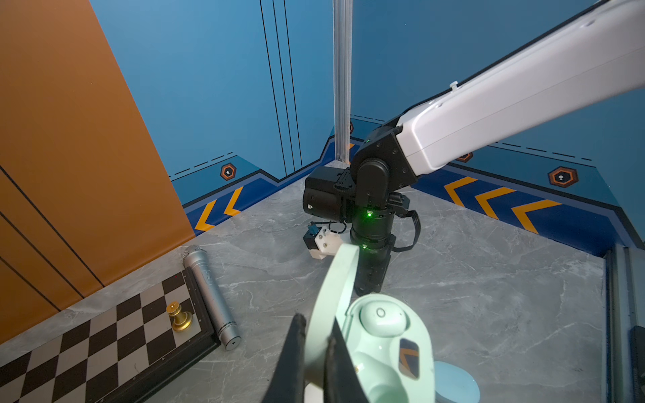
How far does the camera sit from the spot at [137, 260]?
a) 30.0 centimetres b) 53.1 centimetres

b) 53.1 centimetres

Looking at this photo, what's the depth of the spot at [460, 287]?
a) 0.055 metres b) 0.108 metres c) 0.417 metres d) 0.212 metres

c) 0.417 metres

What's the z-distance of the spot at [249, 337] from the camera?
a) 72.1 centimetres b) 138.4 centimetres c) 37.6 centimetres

c) 37.6 centimetres

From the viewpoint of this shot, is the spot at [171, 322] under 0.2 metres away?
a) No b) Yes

a) No

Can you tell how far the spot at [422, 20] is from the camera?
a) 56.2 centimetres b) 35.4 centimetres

a) 56.2 centimetres

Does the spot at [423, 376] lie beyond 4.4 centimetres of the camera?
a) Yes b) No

a) Yes

